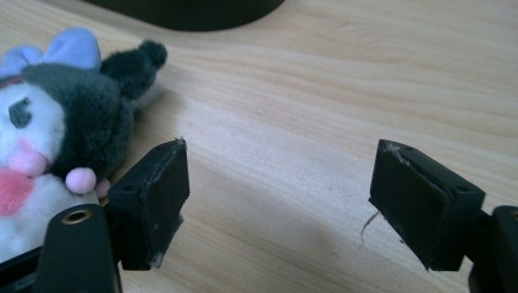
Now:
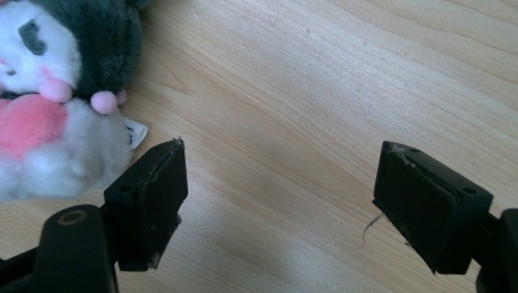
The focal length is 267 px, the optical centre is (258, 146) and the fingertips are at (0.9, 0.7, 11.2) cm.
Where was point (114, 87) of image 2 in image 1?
[95, 166]
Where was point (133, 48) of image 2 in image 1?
[122, 128]
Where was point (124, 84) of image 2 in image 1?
[107, 167]
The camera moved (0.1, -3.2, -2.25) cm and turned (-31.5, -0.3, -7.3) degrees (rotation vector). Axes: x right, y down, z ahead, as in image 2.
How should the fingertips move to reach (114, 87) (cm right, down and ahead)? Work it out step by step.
In image 1: (95, 166)
Lens distortion: small
Without the rotation = (95, 166) rotated by (31.5, 0.3, 7.3) degrees = (82, -17)
Disparity in y = -17 - 87 = -104 px
Pixels from centre = -17 - 146 = -163 px
Depth = (focal length * move down - pixels from centre * move ahead) / disparity = (267 * (-3.2) - (-163) * (-2.25)) / (-104) = (-854.4 - 366.75) / (-104) = -1221.15 / (-104) = 11.7 cm
Right of the camera = (x - centre x) * depth / focal length = (114 - 258) * 11.7 / 267 = -6.3 cm
Down from the camera = (y - centre y) * depth / focal length = (87 - 146) * 11.7 / 267 = -2.6 cm
From the fingertips = (right, down, depth) - fingertips = (-6.3, -2.6, 11.7) - (0.9, 0.7, 11.2) = (-7.2, -3.3, 0.5) cm
Would the fingertips close on that exact spot? no
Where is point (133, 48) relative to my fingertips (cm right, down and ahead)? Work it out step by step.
In image 1: (122, 128)
Lens distortion: small
Without the rotation = (122, 128) rotated by (31.5, 0.3, 7.3) degrees = (106, -67)
Disparity in y = -67 - 48 = -115 px
Pixels from centre = -67 - 146 = -213 px
Depth = (focal length * move down - pixels from centre * move ahead) / disparity = (267 * (-3.2) - (-213) * (-2.25)) / (-115) = (-854.4 - 479.25) / (-115) = -1333.65 / (-115) = 11.6 cm
Right of the camera = (x - centre x) * depth / focal length = (133 - 258) * 11.6 / 267 = -5.4 cm
Down from the camera = (y - centre y) * depth / focal length = (48 - 146) * 11.6 / 267 = -4.3 cm
From the fingertips = (right, down, depth) - fingertips = (-5.4, -4.3, 11.6) - (0.9, 0.7, 11.2) = (-6.3, -5.0, 0.4) cm
Would the fingertips close on that exact spot? no
